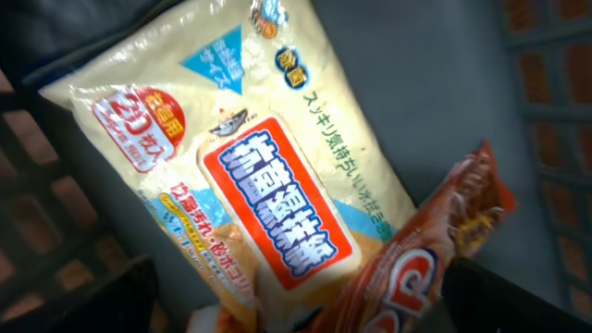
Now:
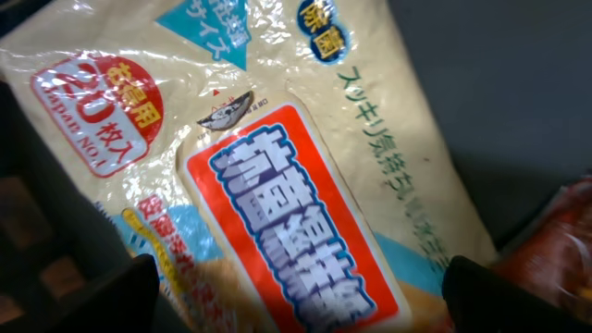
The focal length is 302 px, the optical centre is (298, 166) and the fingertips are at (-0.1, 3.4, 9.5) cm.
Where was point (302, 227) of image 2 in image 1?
[285, 199]
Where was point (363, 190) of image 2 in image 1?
[323, 171]
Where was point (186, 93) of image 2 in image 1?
[201, 112]
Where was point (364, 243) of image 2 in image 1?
[327, 207]
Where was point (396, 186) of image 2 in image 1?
[345, 167]
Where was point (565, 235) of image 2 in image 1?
[452, 192]
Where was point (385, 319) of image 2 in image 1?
[343, 258]
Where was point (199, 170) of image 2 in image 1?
[212, 164]
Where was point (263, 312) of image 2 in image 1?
[261, 259]
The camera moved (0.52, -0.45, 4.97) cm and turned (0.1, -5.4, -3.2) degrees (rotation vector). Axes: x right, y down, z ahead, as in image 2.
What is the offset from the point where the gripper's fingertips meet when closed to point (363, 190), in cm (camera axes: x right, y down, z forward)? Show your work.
Match in image 1: (323, 171)
Lens distortion: small
Without the rotation = (323, 171) rotated by (-0.1, 5.4, 3.2) degrees = (352, 174)
Disparity in y = 174 - 190 = -16 px
Pixels from centre = 174 - 166 = 8 px
Depth = (focal length * move down - pixels from centre * move ahead) / disparity = (302 * (-0.45) - 8 * 4.97) / (-16) = (-135.9 - 39.76) / (-16) = -175.66 / (-16) = 11.0 cm
Right of the camera = (x - centre x) * depth / focal length = (363 - 298) * 11.0 / 302 = 2.4 cm
Down from the camera = (y - centre y) * depth / focal length = (190 - 166) * 11.0 / 302 = 0.9 cm
From the fingertips = (right, down, depth) - fingertips = (2.4, 0.9, 11.0) - (-0.1, 3.4, 9.5) = (2.5, -2.5, 1.5) cm
Between the fingers? no
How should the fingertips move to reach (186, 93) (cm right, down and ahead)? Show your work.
Match in image 1: (201, 112)
Lens distortion: small
Without the rotation = (201, 112) rotated by (-0.1, 5.4, 3.2) degrees = (235, 109)
Disparity in x = 235 - 186 = 49 px
Pixels from centre = 235 - 298 = -63 px
Depth = (focal length * move right - pixels from centre * move ahead) / disparity = (302 * 0.52 - (-63) * 4.97) / 49 = (157.04 - (-313.11)) / 49 = 470.15 / 49 = 9.6 cm
Right of the camera = (x - centre x) * depth / focal length = (186 - 298) * 9.6 / 302 = -3.6 cm
Down from the camera = (y - centre y) * depth / focal length = (93 - 166) * 9.6 / 302 = -2.3 cm
From the fingertips = (right, down, depth) - fingertips = (-3.6, -2.3, 9.6) - (-0.1, 3.4, 9.5) = (-3.5, -5.7, 0.1) cm
Between the fingers? no
